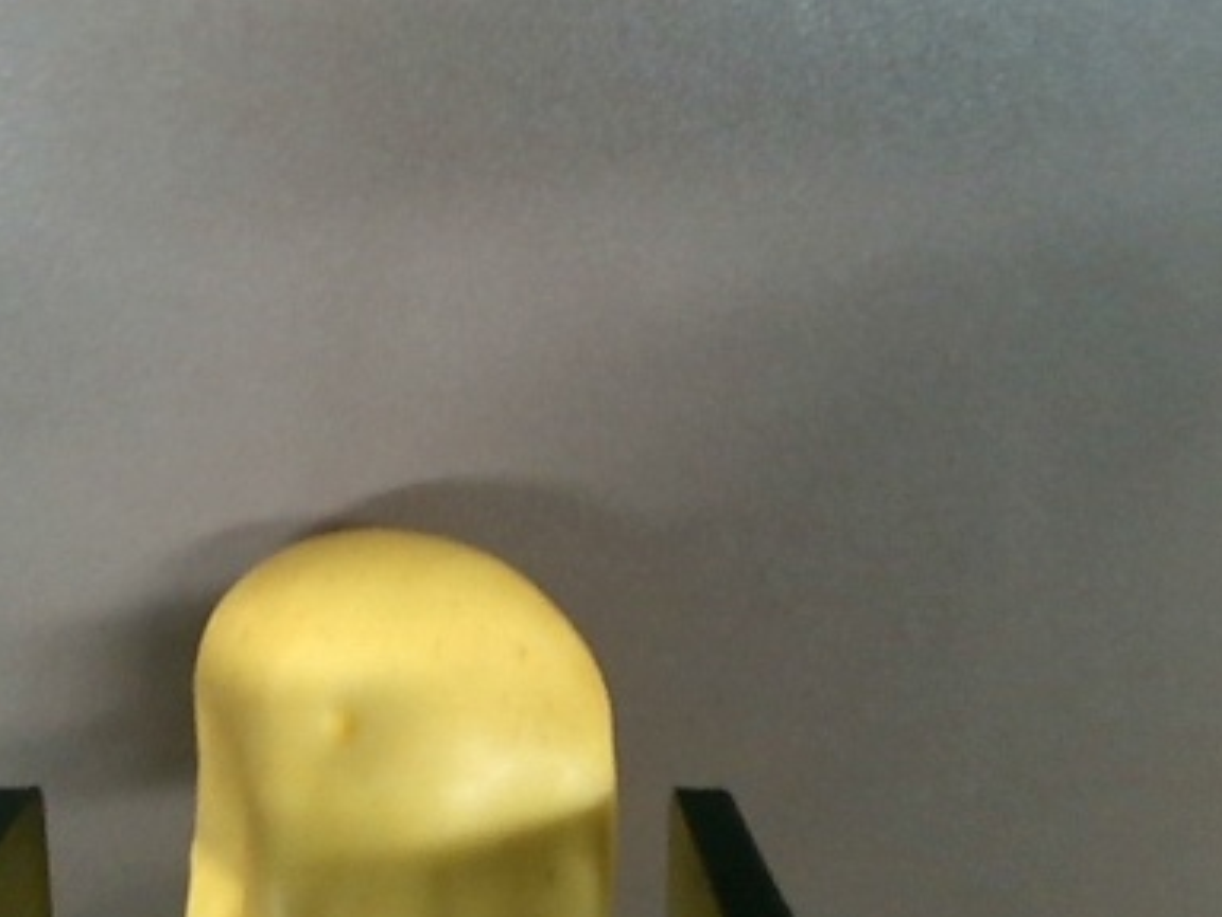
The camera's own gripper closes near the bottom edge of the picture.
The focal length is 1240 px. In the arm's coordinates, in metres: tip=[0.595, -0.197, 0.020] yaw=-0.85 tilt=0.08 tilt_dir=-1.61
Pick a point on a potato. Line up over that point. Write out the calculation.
Potato: pixel (399, 832)
Where the gripper would land: (358, 884)
Gap right in the picture ≈ 0.005 m
Gap up in the picture ≈ 0.021 m
Picture right, in the arm's axes = (cos(yaw), sin(yaw)) = (cos(-0.85), sin(-0.85)) = (0.660, -0.751)
Picture up, in the arm's axes = (-sin(yaw), cos(yaw)) = (0.751, 0.660)
Move = gap right × picture right + gap up × picture up = 0.005 × (0.660, -0.751) + 0.021 × (0.751, 0.660) = (0.019, 0.010) m
Target = tip + move = (0.595, -0.197) + (0.019, 0.010) = (0.614, -0.187) m
Length of the move = √(0.019² + 0.010²) = 0.021 m
Already lined up (within 0.02 m)? 0.021 ≥ 0.02, so no
